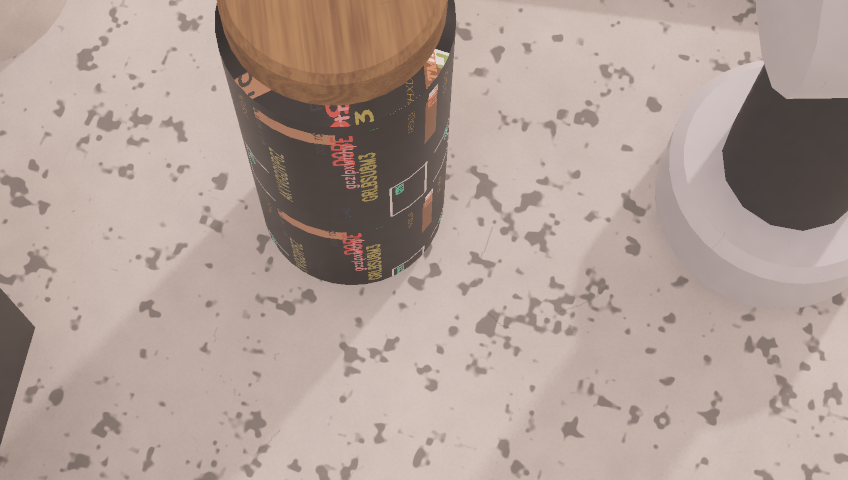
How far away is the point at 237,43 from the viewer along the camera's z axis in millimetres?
328

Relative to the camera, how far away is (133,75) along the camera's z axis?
0.490 meters

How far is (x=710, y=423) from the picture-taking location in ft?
1.477

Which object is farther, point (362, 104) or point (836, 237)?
point (836, 237)

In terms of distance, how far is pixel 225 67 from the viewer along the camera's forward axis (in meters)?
0.348

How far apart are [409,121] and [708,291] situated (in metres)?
0.157

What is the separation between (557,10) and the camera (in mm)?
501

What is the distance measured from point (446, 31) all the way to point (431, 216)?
0.101 metres

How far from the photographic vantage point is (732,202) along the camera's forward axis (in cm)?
43.9

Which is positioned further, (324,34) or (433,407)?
(433,407)

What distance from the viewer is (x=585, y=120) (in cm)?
48.6

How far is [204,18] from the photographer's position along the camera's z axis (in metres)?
0.498

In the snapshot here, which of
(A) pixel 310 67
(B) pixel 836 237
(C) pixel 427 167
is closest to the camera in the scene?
(A) pixel 310 67

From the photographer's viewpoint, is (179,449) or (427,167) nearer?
(427,167)

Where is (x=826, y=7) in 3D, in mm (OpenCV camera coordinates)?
(89, -51, 306)

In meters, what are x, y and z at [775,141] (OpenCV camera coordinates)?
(0.100, -0.028, 0.396)

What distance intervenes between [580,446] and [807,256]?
93 millimetres

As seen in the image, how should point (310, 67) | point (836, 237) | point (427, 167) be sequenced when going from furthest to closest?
point (836, 237) → point (427, 167) → point (310, 67)

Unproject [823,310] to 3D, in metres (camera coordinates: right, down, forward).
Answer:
(0.133, 0.024, 0.464)

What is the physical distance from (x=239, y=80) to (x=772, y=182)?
0.166 meters

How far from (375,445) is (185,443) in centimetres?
6.1

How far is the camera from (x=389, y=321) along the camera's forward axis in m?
0.461
